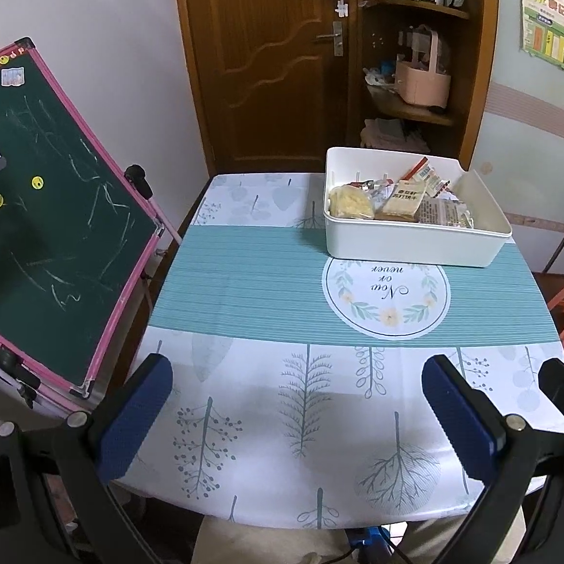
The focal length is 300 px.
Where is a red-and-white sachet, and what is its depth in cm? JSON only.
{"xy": [426, 172], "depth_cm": 50.9}
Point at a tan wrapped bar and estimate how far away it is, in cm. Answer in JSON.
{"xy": [405, 199], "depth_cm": 47.0}
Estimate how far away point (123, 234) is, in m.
0.631
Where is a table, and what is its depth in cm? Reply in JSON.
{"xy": [247, 274], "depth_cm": 45.9}
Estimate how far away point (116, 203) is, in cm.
61.5
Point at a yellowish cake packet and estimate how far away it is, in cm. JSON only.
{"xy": [351, 201], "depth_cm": 47.3}
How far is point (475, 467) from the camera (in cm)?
6.0
